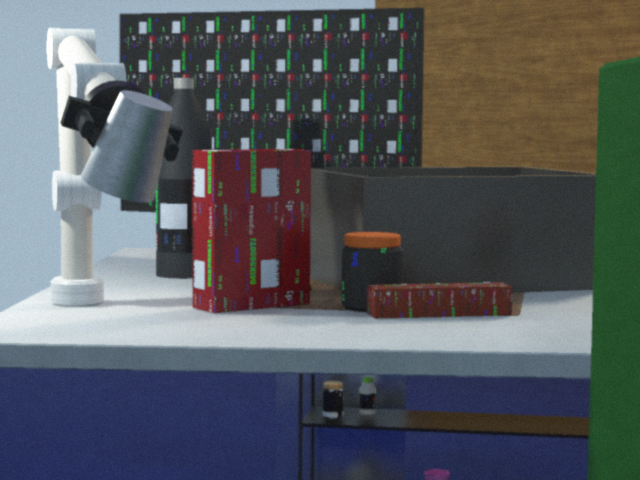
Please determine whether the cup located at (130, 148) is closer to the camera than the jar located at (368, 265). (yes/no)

Yes

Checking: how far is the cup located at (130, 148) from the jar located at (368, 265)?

About 1.6 feet

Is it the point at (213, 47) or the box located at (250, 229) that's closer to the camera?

The box located at (250, 229)

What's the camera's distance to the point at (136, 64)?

About 8.1 feet

